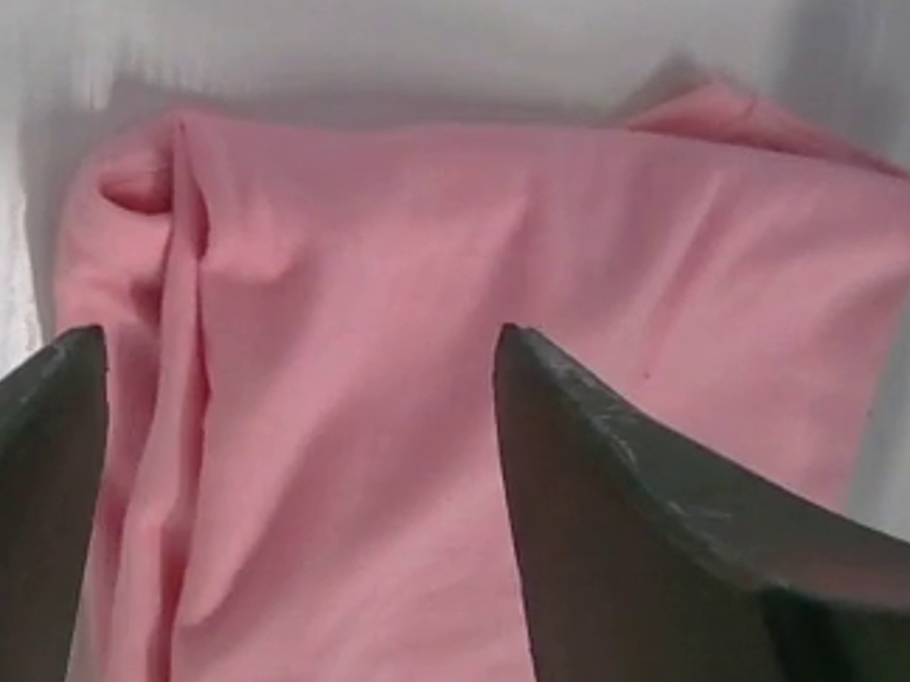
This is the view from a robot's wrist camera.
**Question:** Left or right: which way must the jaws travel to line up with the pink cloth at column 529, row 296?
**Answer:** Right

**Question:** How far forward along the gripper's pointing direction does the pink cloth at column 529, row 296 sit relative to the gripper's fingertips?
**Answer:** 51 millimetres

